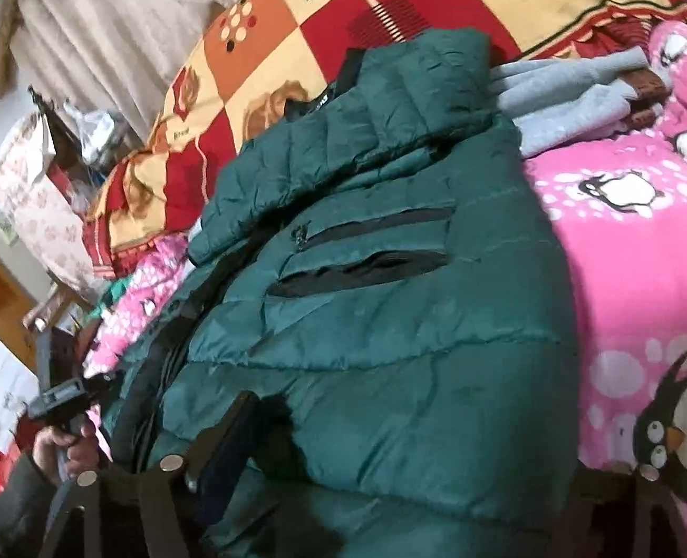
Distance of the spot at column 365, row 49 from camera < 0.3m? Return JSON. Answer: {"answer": false}
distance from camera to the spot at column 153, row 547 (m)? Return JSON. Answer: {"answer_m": 0.039}
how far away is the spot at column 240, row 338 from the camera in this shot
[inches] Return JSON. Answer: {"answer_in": 6.5}
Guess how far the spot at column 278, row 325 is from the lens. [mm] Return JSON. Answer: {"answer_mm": 155}
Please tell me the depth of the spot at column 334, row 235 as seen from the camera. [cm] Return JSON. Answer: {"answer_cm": 20.7}
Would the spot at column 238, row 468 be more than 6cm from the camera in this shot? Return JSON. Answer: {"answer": true}
